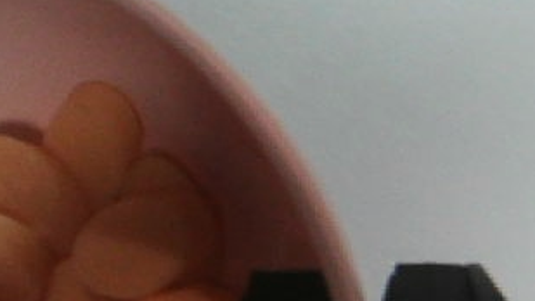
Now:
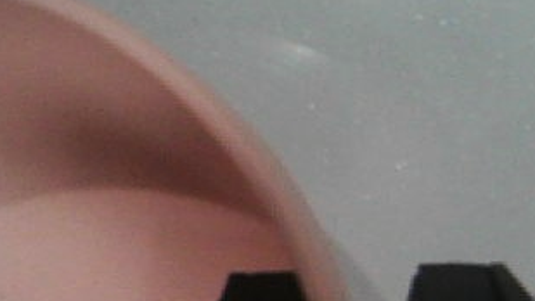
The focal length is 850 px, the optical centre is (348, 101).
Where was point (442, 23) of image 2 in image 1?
out of view
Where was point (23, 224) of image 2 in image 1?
out of view
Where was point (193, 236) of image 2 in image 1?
out of view
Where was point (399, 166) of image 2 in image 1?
out of view
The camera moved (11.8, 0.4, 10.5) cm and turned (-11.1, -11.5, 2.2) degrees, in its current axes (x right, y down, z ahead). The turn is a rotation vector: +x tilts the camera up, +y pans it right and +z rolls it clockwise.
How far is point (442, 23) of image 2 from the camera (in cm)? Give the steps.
Same point in image 1: out of view, so can't triangulate
Estimated depth: about 16.5 cm
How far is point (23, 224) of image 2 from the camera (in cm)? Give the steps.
Same point in image 1: out of view, so can't triangulate
Estimated depth: about 16.2 cm
